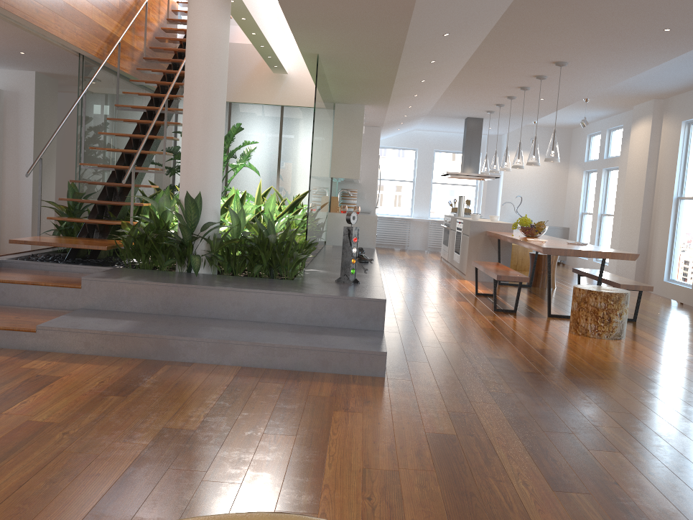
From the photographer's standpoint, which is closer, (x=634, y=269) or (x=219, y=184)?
(x=219, y=184)

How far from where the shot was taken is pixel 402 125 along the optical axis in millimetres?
11536

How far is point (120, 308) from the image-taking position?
14.4 feet

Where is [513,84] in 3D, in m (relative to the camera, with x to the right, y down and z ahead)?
(2.02, -2.12, 7.66)

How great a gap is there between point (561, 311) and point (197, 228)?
3.92 meters

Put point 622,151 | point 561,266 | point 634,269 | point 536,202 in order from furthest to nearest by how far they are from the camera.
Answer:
point 536,202 → point 561,266 → point 622,151 → point 634,269

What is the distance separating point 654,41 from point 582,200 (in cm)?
703

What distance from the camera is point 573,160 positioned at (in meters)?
12.7

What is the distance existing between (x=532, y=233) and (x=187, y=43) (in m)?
4.68

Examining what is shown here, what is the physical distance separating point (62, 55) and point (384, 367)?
211 inches

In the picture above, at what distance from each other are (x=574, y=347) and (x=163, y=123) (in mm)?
4529

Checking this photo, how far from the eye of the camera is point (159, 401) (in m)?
3.07

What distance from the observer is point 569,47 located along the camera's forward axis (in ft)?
18.9

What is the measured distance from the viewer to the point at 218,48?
4.85m

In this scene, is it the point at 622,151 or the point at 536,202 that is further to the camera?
the point at 536,202

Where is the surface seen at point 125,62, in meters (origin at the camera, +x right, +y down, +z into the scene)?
(-2.50, -2.24, 7.18)

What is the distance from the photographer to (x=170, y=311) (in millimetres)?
4370

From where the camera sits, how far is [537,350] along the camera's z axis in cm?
475

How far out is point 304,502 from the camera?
2.18m

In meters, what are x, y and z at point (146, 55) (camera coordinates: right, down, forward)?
(-2.47, -2.52, 7.82)

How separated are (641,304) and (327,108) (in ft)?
14.5

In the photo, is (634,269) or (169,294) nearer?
(169,294)

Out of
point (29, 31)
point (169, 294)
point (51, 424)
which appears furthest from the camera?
point (29, 31)
